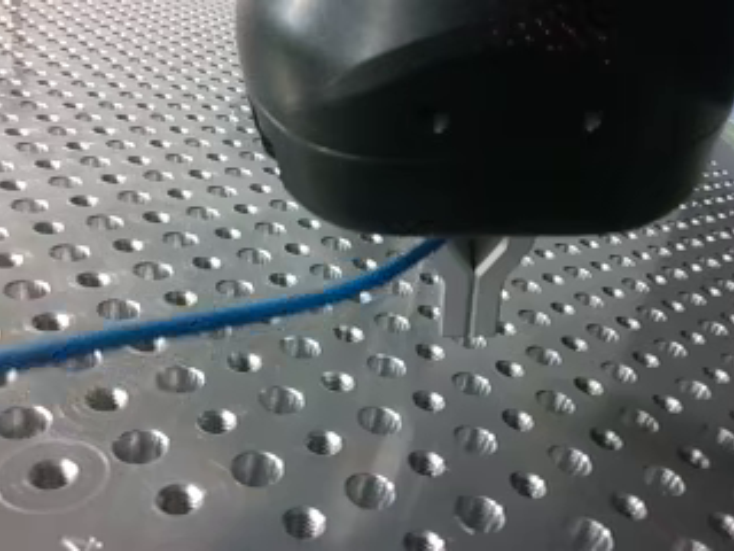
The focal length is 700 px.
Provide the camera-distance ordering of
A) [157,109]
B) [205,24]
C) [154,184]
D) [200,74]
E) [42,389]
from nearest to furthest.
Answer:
[42,389], [154,184], [157,109], [200,74], [205,24]

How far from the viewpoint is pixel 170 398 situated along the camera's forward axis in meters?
0.134

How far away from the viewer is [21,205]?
196mm

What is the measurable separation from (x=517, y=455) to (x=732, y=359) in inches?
3.84

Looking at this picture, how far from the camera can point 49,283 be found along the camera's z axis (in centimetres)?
16.1

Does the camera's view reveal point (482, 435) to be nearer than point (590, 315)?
Yes

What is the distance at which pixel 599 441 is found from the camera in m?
0.153

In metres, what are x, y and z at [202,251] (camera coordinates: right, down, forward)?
(-0.043, -0.006, 0.189)

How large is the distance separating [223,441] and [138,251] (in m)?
0.074

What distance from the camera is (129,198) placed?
8.43 inches

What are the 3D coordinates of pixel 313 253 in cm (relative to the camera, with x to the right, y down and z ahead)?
(-1.5, -0.6, 20.1)

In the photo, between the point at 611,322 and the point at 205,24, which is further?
the point at 205,24

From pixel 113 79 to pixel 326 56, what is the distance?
263 millimetres

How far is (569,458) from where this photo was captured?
142mm

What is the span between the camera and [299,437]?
13.1 cm

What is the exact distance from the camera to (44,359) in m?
0.137

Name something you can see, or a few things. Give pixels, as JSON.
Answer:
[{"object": "blue cable", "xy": [207, 320]}]

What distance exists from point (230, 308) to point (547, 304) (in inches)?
3.68
